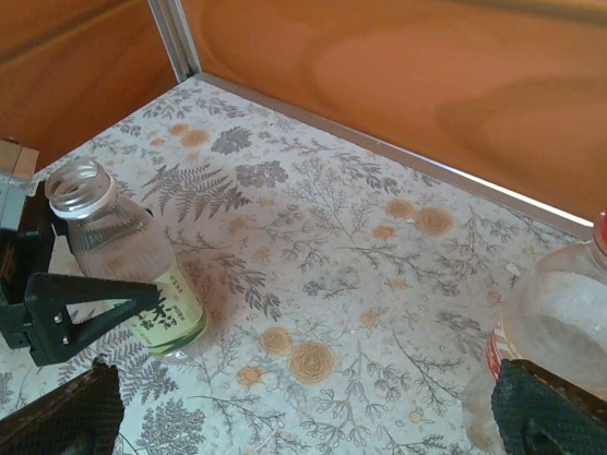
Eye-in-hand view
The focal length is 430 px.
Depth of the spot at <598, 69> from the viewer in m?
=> 0.371
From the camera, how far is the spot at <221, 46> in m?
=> 0.709
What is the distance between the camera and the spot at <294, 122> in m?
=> 0.612
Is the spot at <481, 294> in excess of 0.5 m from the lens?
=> no
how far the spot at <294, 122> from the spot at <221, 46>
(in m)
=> 0.217
